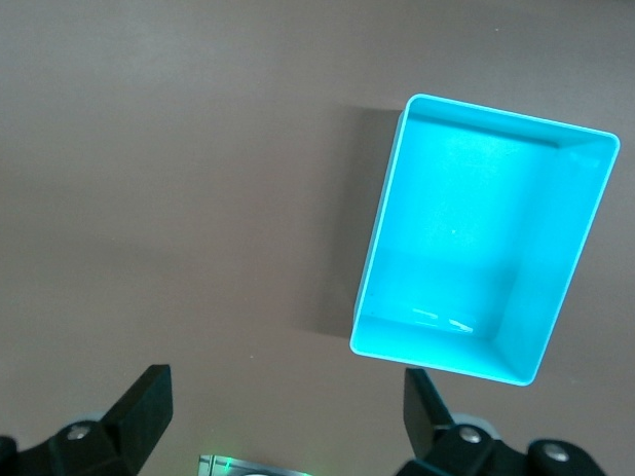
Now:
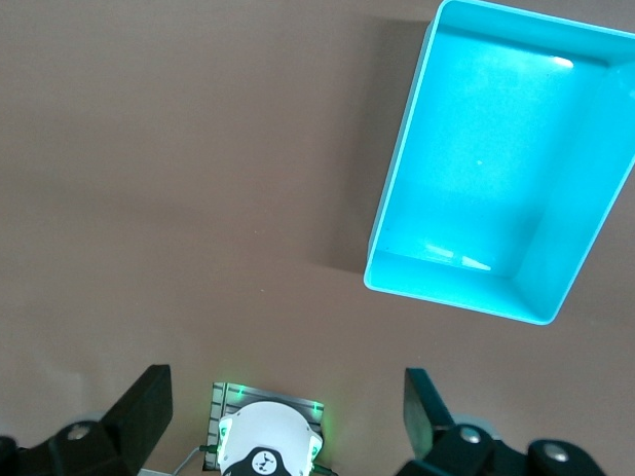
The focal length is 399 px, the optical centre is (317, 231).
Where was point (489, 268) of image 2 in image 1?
[471, 330]
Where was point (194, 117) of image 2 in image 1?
[189, 193]
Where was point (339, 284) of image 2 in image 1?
[327, 349]
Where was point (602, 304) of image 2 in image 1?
[580, 363]
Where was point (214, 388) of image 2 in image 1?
[200, 461]
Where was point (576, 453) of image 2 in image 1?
on the gripper
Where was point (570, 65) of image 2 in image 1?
[526, 146]
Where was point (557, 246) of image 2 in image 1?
[530, 308]
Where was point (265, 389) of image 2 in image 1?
[253, 461]
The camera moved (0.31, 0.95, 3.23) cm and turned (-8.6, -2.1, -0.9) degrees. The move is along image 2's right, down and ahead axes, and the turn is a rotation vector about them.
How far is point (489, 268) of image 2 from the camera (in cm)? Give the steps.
In image 1: (471, 330)
Lens distortion: small
Without the rotation = (471, 330) rotated by (8.6, 2.1, 0.9) degrees = (483, 272)
Parallax in x = 483 - 489 = -6 px, too small to triangulate
Depth ≈ 57.2 cm
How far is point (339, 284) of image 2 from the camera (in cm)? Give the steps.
In image 1: (327, 349)
Lens distortion: small
Without the rotation = (327, 349) rotated by (8.6, 2.1, 0.9) degrees = (340, 287)
Parallax in y = 287 - 284 = 3 px, too small to triangulate
Depth ≈ 60.3 cm
